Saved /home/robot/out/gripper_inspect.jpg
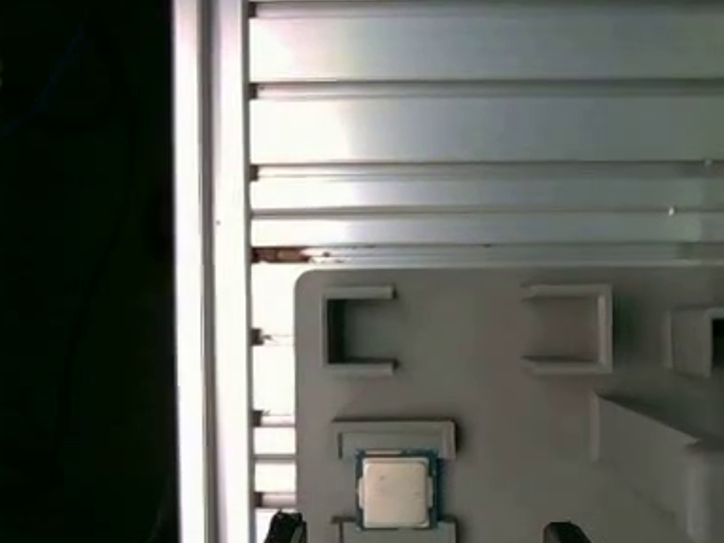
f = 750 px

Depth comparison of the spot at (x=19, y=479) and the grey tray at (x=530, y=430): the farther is the spot at (x=19, y=479).
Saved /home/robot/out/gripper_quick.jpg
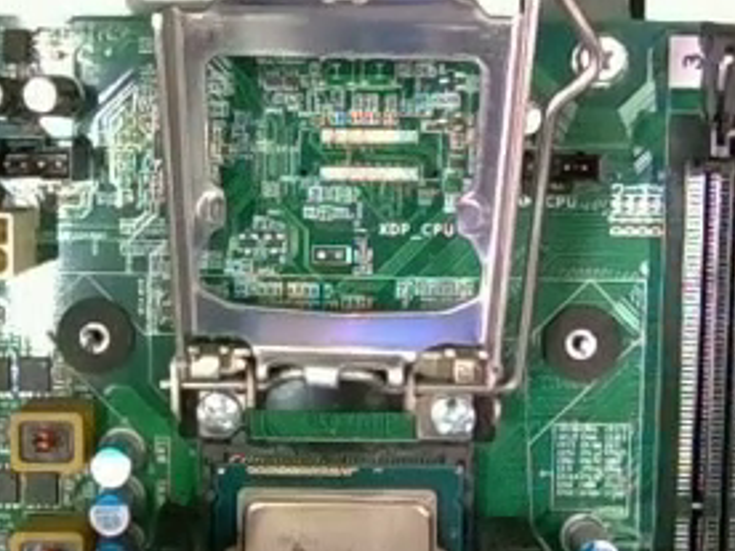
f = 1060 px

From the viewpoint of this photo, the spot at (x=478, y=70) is 159 millimeters away.
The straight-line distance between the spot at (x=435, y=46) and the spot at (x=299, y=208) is 38 millimeters.
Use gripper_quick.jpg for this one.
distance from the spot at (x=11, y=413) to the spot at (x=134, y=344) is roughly 22 millimeters
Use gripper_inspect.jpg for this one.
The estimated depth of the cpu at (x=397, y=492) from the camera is 341 millimeters.
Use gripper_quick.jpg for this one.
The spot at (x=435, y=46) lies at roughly 134 millimeters from the camera.
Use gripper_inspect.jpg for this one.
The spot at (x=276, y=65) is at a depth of 372 millimeters.
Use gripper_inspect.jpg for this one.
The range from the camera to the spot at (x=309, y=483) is 356 millimeters.
